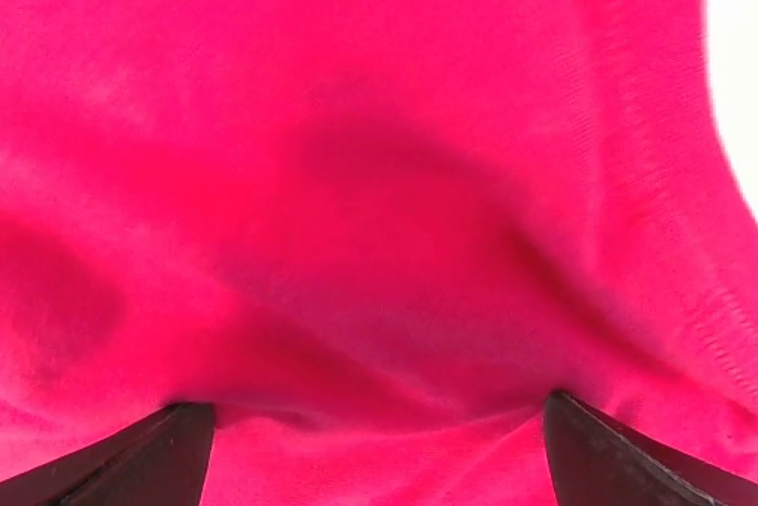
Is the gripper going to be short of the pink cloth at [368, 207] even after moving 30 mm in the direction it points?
nope
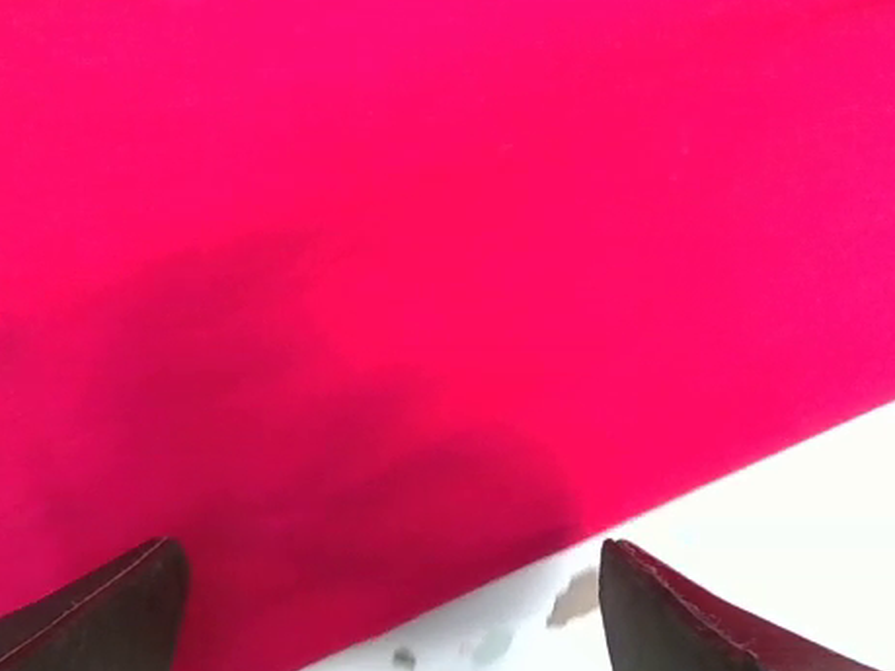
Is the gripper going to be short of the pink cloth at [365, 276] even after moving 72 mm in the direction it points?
nope
